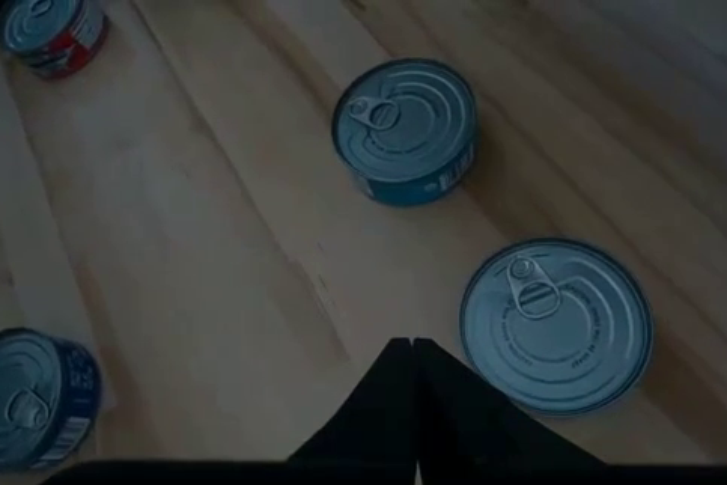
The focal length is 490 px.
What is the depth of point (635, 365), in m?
0.213
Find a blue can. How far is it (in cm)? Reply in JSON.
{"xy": [18, 396], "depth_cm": 28.4}
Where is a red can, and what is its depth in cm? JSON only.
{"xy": [54, 27], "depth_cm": 39.7}
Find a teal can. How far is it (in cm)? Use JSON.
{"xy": [405, 128], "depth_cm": 28.4}
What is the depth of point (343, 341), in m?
0.282
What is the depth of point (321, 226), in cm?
31.1
